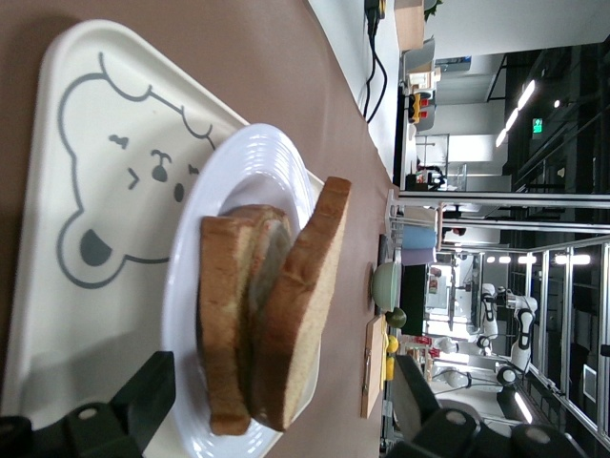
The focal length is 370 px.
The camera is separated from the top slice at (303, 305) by 17 centimeters.
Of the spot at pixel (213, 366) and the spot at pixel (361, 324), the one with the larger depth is the spot at pixel (361, 324).
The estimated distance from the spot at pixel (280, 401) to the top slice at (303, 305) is 5 centimeters.
